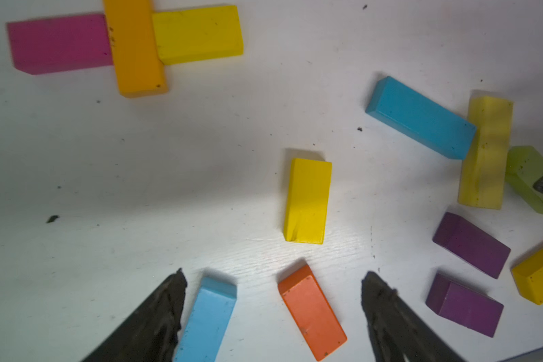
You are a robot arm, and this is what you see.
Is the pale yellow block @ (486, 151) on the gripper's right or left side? right
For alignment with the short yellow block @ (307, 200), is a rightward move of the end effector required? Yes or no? yes
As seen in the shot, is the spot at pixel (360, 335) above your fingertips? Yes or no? no
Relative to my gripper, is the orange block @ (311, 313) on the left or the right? right
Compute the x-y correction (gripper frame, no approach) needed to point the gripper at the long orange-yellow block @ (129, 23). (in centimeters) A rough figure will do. left 10 centimeters, up 9 centimeters
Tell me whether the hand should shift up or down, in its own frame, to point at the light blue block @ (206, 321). down
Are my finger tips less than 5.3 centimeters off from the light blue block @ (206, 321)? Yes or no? no
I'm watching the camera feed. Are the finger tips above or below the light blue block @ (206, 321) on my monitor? above
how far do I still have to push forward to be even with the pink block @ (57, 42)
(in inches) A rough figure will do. 4 inches
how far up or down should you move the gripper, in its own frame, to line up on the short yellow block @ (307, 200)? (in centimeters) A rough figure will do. down 2 centimeters
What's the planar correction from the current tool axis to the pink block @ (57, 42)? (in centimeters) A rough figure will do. left 14 centimeters, up 8 centimeters
